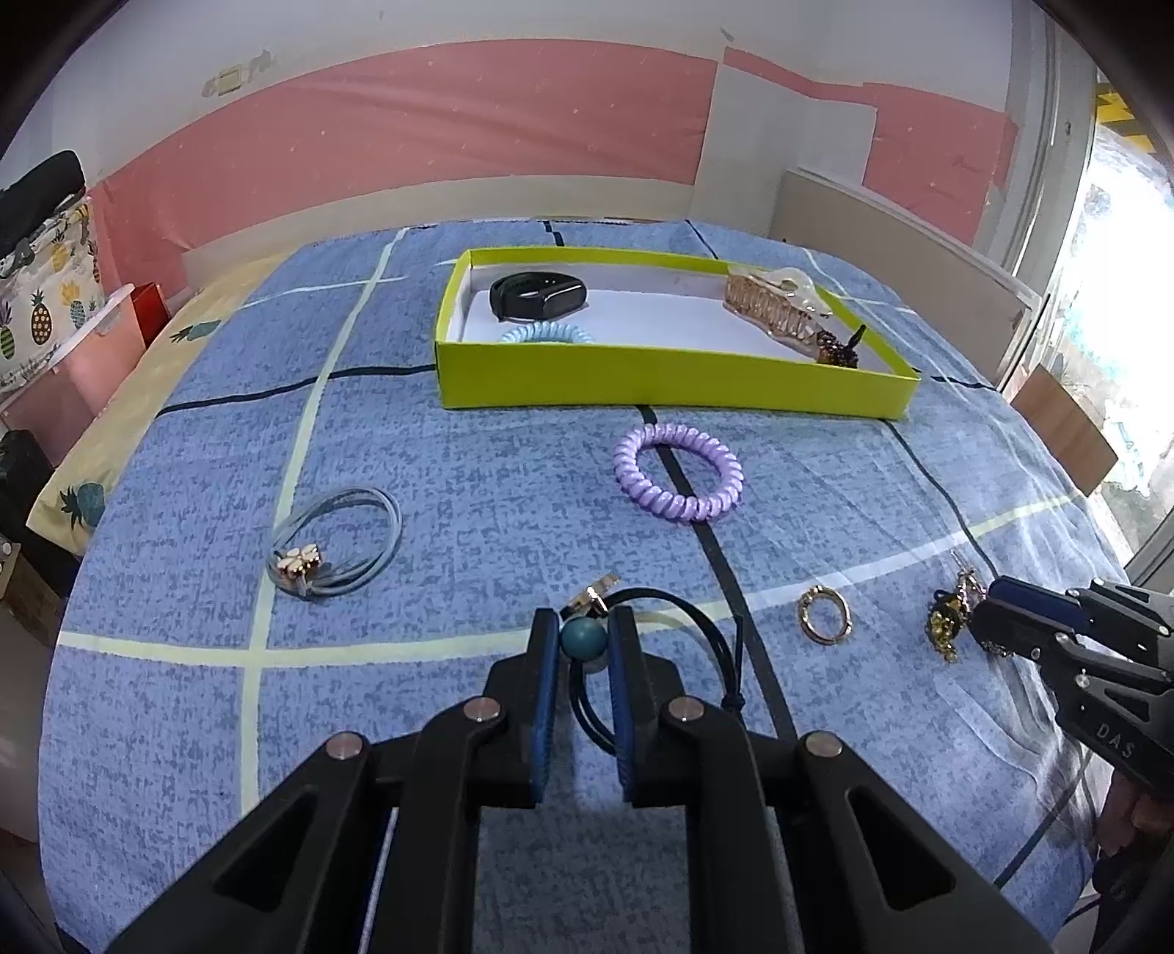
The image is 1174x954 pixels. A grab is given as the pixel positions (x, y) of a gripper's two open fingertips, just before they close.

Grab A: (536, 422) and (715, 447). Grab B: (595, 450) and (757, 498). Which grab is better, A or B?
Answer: B

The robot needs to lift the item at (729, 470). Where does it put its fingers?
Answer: [[591, 443], [763, 502]]

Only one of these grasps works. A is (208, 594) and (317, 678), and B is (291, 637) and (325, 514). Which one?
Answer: B

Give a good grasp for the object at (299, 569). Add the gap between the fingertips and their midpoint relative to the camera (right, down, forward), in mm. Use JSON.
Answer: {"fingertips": [[285, 542], [325, 605]], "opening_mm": 35, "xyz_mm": [-96, 23, 133]}

